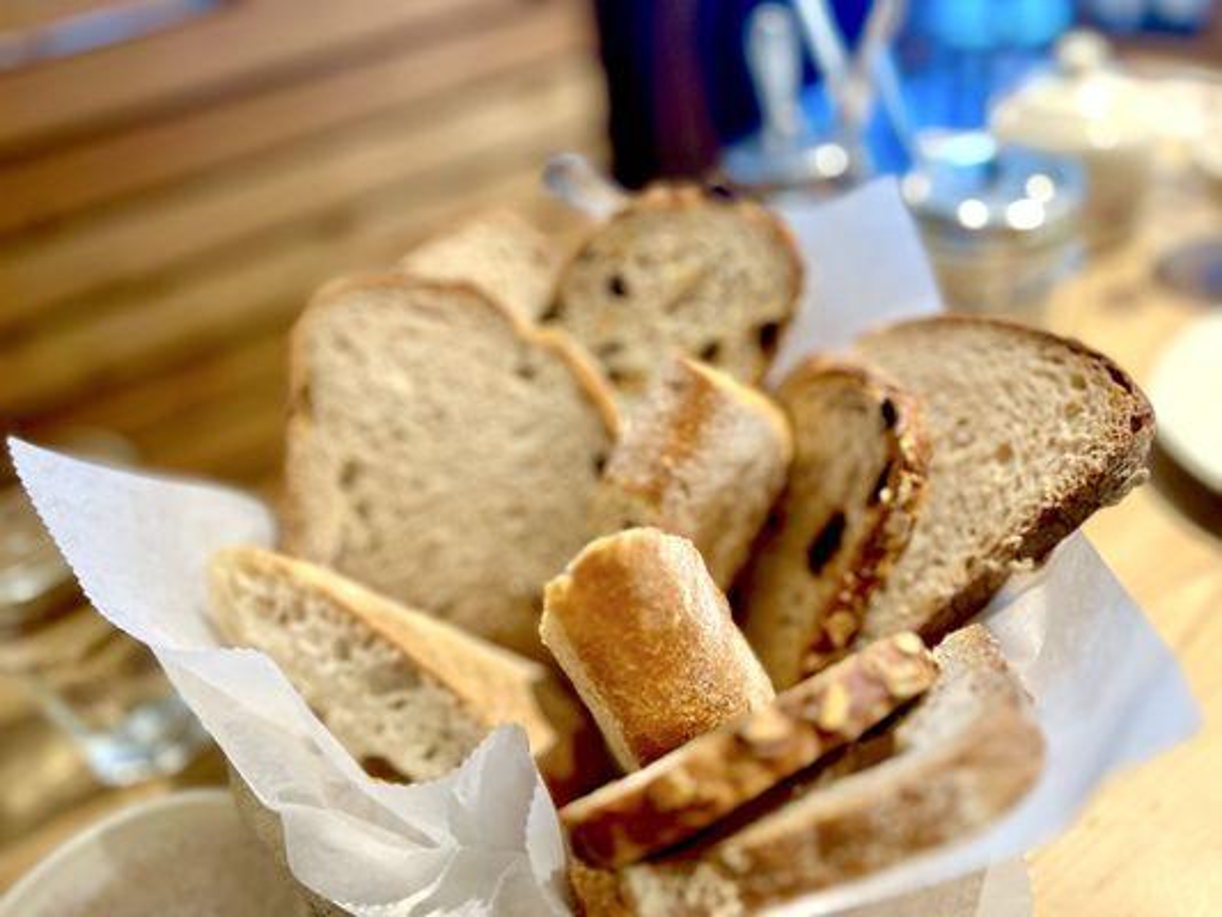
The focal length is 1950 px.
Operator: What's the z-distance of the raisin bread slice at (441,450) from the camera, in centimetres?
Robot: 58.0 cm
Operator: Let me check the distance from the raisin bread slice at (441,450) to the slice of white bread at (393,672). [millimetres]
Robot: 104 mm
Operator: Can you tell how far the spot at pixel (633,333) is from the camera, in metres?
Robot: 0.607 m
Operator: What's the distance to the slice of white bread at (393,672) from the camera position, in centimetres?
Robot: 49.3 cm
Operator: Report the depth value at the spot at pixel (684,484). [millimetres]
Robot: 510 mm
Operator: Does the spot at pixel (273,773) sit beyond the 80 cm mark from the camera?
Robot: nope
